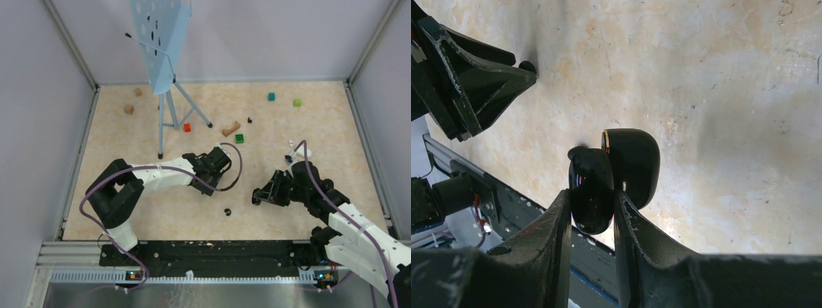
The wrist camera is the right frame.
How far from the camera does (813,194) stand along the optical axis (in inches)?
5.92

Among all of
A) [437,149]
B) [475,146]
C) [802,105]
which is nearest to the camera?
[802,105]

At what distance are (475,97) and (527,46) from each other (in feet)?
0.29

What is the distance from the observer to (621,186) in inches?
5.42

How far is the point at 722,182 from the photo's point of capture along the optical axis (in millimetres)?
183

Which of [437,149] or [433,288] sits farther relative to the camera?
[437,149]

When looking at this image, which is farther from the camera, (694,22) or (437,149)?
(437,149)

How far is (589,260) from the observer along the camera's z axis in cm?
31.8

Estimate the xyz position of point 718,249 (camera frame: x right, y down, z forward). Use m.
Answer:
(0.072, 0.068, 0.200)

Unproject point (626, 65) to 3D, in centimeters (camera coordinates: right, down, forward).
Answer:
(0.7, -6.6, 20.7)

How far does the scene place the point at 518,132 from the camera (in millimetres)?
348

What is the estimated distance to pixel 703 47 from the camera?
16.6 cm

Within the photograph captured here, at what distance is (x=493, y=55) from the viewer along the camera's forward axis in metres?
0.26

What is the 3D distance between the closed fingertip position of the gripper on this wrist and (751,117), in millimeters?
98

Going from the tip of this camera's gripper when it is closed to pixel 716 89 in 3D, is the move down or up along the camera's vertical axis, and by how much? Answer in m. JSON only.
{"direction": "up", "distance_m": 0.060}

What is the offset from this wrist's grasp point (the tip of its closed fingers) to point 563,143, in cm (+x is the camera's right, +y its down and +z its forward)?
(-4.5, -3.3, 14.2)

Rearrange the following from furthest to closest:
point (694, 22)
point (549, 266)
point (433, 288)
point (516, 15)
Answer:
1. point (516, 15)
2. point (694, 22)
3. point (549, 266)
4. point (433, 288)

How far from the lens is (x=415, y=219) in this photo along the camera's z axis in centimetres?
41.0

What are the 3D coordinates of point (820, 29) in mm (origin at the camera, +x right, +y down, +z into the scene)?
(93, -56, 130)

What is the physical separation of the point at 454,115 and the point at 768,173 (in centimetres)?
22.4

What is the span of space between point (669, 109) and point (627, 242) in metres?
0.12

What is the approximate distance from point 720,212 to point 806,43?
0.358 ft

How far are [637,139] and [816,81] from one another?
89 mm

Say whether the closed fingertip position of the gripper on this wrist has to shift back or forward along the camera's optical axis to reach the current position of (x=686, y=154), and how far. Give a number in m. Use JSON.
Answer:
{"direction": "forward", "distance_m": 0.046}

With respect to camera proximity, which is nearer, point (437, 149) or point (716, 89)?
point (716, 89)

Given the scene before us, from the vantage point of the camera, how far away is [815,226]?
0.506ft

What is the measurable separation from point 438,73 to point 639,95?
0.472 feet
